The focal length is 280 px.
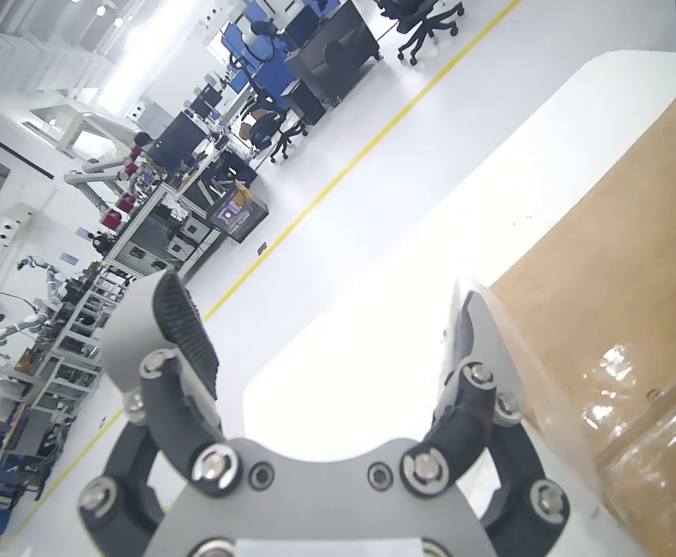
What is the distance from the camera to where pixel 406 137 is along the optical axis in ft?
6.256

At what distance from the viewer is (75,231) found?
16.260 ft

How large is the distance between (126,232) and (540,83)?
3.610 metres

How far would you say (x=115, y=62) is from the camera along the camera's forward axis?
4.940 meters

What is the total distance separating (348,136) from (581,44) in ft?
5.548

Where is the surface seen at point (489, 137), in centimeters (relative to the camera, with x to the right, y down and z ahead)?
(76.8, -71.4, 141.8)

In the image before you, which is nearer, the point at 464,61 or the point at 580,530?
the point at 580,530

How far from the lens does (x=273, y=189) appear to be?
3.094 meters

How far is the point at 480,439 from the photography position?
7.0 cm

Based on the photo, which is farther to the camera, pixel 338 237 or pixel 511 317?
pixel 338 237

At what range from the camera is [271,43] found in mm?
3171

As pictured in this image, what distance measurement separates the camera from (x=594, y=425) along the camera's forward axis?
14.9 cm

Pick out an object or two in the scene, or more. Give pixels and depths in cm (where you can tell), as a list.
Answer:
- box [605,231]: 19.5 cm
- bare table [429,250]: 50.1 cm
- tape [634,377]

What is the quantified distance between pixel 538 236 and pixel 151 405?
1.538 ft

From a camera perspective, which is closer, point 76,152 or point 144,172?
point 144,172

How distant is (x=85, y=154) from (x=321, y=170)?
547.3 centimetres

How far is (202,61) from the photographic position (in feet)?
16.008

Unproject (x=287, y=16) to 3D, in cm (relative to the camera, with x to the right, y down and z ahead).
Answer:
(-56.0, -296.3, 298.2)
